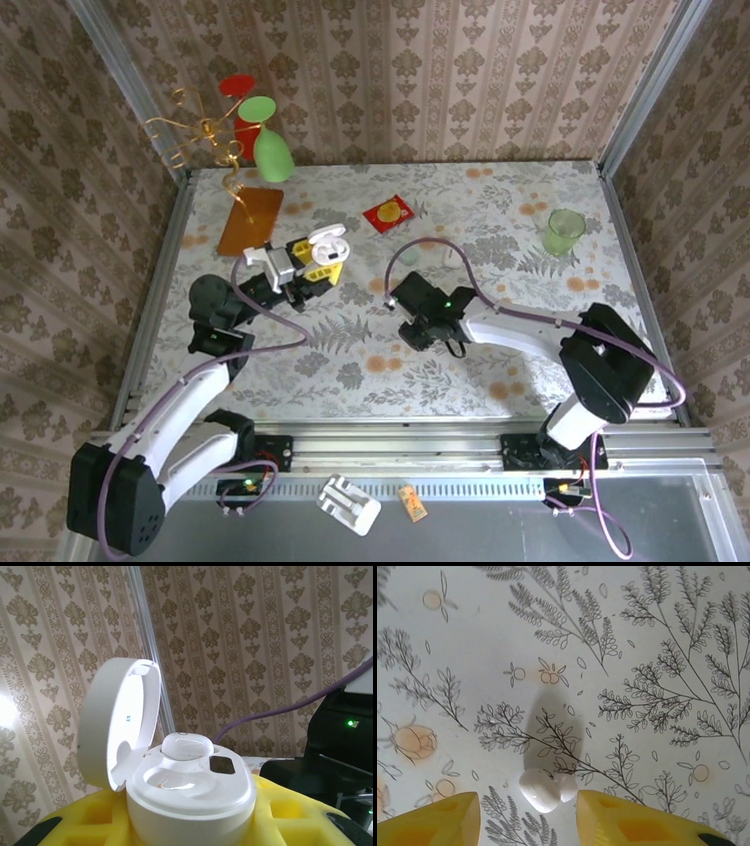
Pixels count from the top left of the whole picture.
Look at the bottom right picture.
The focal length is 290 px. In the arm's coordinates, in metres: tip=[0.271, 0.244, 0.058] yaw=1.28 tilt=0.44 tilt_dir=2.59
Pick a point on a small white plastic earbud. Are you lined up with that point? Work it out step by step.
Small white plastic earbud: pixel (546, 789)
Spot straight below the gripper: (515, 768)
Error right in the image ≈ 0.012 m
Error up in the image ≈ -0.006 m
Image right, in the arm's axes = (cos(yaw), sin(yaw)) = (cos(1.28), sin(1.28)) = (0.287, 0.958)
Image up, in the arm's axes = (-sin(yaw), cos(yaw)) = (-0.958, 0.287)
Move = error right * image right + error up * image up = 0.012 * (0.287, 0.958) + (-0.006) * (-0.958, 0.287) = (0.009, 0.010) m
New position = tip + move = (0.271, 0.244) + (0.009, 0.010) = (0.280, 0.254) m
Length of the move = sqrt(0.009^2 + 0.010^2) = 0.013 m
Lined up (within 0.02 m)? 0.013 < 0.02, so yes
